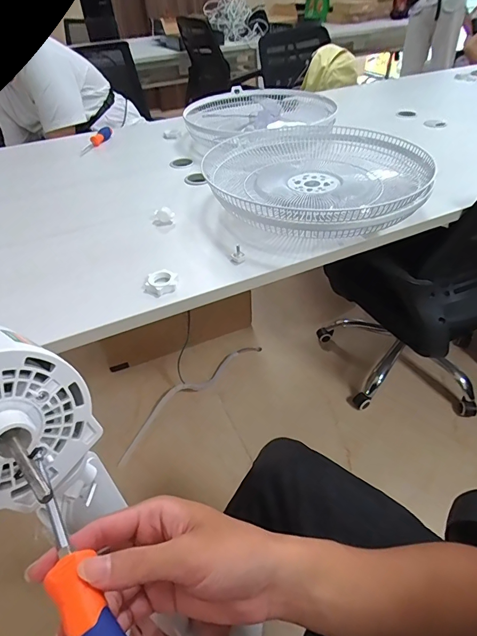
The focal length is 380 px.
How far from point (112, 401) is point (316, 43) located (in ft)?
6.565

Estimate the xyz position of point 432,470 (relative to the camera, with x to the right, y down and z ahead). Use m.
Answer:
(0.627, 0.491, 1.231)

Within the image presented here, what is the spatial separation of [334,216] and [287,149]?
0.415 meters

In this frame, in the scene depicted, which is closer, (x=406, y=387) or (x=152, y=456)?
(x=152, y=456)

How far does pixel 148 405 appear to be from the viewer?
56.01 inches

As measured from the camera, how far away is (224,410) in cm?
137.9

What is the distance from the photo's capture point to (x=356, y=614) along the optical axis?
0.843 feet

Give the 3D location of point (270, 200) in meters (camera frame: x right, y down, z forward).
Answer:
(0.061, -0.228, 0.738)

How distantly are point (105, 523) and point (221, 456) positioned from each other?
3.267 ft

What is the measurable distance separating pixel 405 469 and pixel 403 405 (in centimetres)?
22.0

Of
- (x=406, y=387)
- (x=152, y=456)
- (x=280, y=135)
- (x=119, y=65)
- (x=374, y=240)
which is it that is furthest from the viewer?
(x=119, y=65)

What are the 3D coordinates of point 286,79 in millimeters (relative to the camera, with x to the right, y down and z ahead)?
(280, -1384, 2211)

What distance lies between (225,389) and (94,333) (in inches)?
36.06

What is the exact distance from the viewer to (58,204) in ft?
2.869

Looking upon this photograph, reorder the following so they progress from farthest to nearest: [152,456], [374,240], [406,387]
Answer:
[406,387], [152,456], [374,240]

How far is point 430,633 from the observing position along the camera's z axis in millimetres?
282

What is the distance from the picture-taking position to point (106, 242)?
781 millimetres

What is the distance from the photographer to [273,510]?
57.8cm

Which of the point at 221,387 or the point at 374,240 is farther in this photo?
the point at 221,387

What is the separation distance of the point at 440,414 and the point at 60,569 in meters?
1.394

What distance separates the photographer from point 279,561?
237 mm

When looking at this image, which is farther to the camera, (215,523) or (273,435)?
(273,435)

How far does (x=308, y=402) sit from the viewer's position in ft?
4.652
